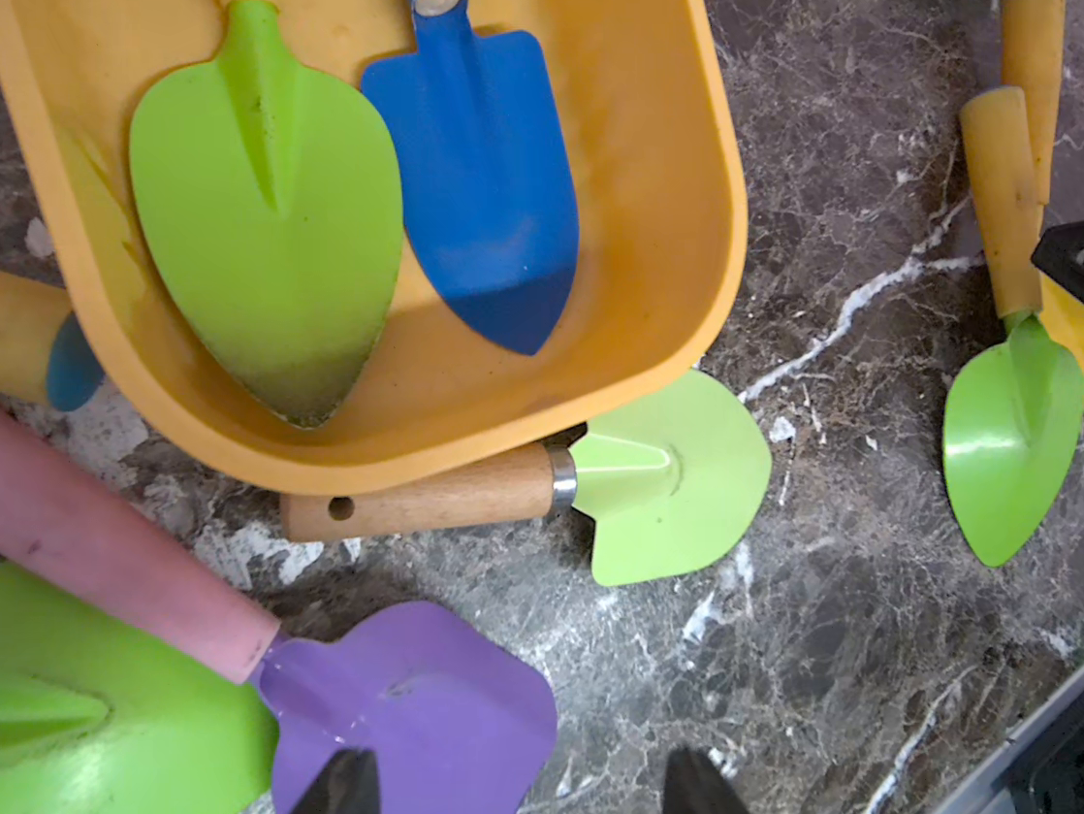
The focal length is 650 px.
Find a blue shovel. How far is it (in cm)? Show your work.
Location: (460, 96)
Endpoints: (382, 116), (545, 65)
Apparent size = sqrt((545 - 382)^2 + (116 - 65)^2) = 171 px
Actual size: about 5.7 cm
Depth = focal length * actual size / apparent size = 650 * 5.7 / 171 = 21.7 cm
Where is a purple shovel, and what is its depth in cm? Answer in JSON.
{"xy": [408, 691], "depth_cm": 18.0}
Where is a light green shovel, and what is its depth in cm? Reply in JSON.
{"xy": [667, 469], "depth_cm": 22.9}
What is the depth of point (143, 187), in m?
0.171
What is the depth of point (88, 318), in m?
0.119
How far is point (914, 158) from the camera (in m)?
0.314
